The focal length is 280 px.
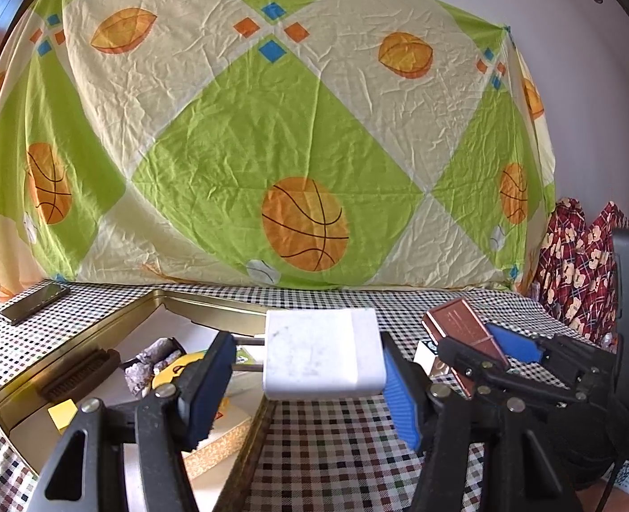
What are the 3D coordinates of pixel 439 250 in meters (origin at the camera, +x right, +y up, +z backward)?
(0.263, 0.014, -0.536)

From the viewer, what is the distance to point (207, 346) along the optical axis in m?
0.290

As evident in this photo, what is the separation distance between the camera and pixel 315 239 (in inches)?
18.34

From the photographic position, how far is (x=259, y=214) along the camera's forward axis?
0.435m

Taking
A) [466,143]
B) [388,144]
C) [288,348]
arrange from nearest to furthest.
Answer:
[288,348] < [388,144] < [466,143]

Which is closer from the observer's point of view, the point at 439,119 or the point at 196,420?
the point at 196,420

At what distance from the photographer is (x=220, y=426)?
5.96 inches

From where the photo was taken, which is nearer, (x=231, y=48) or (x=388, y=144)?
(x=231, y=48)

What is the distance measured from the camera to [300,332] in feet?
0.344

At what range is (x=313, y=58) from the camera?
0.390m

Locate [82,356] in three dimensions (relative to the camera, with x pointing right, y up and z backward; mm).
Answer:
(-227, -97, -183)

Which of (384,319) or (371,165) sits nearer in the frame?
(384,319)

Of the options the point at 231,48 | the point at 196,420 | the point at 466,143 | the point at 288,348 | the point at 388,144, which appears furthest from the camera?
the point at 466,143

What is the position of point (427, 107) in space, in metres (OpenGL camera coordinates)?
(0.230, 0.301, -0.461)

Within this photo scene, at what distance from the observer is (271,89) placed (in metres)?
0.389

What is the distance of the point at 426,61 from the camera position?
438mm

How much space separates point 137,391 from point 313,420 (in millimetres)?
151

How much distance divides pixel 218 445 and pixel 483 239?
0.649 meters

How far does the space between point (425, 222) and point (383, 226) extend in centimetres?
9.7

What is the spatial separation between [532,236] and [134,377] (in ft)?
3.109

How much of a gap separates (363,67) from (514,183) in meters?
0.468

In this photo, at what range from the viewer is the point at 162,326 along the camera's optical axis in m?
0.300

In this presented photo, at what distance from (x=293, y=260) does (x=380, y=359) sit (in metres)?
0.375
